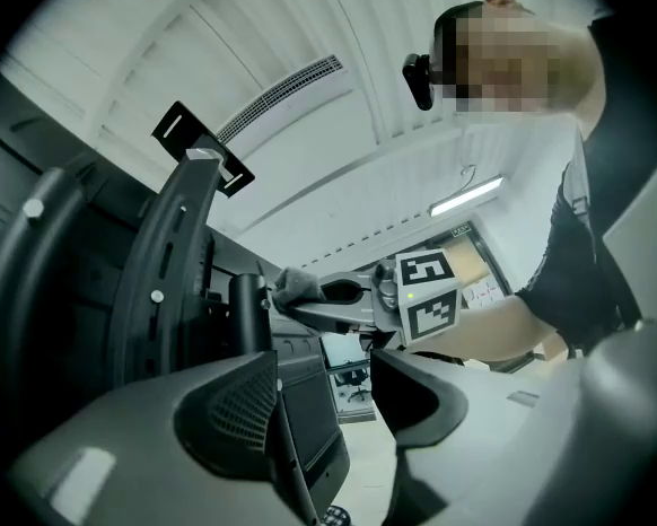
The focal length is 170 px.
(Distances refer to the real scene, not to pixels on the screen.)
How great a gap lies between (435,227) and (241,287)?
3.32 metres

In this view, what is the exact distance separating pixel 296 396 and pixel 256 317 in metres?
0.31

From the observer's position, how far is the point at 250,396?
59 mm

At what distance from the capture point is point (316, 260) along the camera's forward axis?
10.697ft

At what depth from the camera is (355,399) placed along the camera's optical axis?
280.5 cm

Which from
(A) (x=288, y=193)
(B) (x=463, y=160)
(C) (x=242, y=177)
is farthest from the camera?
(B) (x=463, y=160)

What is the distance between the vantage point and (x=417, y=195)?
2.29m

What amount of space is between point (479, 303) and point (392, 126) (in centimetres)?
288.6

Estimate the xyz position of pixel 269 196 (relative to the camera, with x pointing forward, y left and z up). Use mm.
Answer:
(1367, 502, 569)

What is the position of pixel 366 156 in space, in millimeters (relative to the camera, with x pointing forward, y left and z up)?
(1460, -359, 1011)

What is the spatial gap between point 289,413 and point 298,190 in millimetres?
1463

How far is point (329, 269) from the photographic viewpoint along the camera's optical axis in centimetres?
323.4

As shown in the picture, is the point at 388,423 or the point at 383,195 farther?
the point at 383,195

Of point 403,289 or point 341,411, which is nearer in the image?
point 403,289

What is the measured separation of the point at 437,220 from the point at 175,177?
3317mm

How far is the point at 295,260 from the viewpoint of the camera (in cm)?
305.2

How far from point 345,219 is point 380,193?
602 millimetres

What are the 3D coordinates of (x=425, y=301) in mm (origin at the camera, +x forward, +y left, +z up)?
(144, -89, -35)

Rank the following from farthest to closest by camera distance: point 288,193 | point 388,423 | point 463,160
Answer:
1. point 463,160
2. point 288,193
3. point 388,423

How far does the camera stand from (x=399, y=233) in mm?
2855

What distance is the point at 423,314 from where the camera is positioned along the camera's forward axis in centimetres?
14.9

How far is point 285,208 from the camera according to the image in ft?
5.52

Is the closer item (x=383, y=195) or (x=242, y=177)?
(x=242, y=177)
